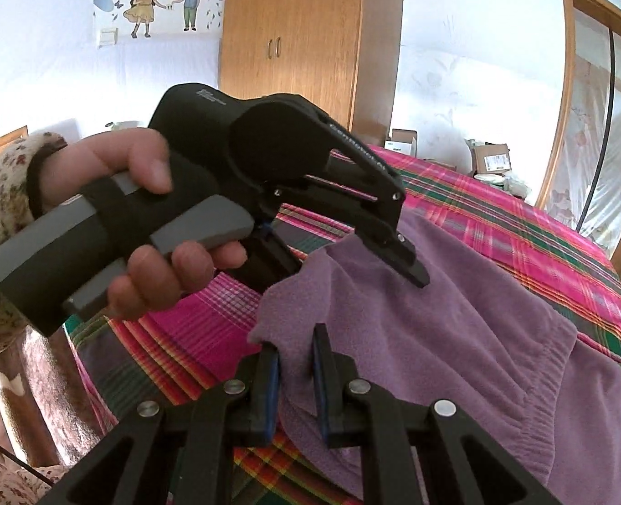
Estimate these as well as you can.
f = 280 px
[request] Which of these is closer to the viewer: the spot at pixel [428, 95] or the spot at pixel [283, 463]?
[reply] It's the spot at pixel [283, 463].
[request] From the camera, how far is the spot at pixel [341, 292] in cm?
[reply] 16.1 cm or so.
[request] what is distance of the spot at pixel [237, 287] to the camera
In cm, please.
[reply] I'd estimate 21.1 cm.
[request] How far does the spot at pixel [300, 239] lie from the point of view of this shot in cm?
[reply] I'd estimate 28.1 cm.
[request] Looking from the camera, how much further away is the spot at pixel [415, 203] than the spot at pixel [510, 285] in cm?
[reply] The spot at pixel [415, 203] is 24.1 cm farther back.
[request] Distance of the spot at pixel [341, 292] relative to the spot at pixel [283, 463] in cm?
[reply] 10.0 cm or so.
[request] Estimate the true distance between the spot at pixel [237, 287] and the spot at pixel [300, 239]. In cm, please.
[reply] roughly 9.4 cm
[request] For the log: distance between the spot at pixel [510, 285] and the spot at pixel [415, 203] in cm?
[reply] My estimate is 26.1 cm.
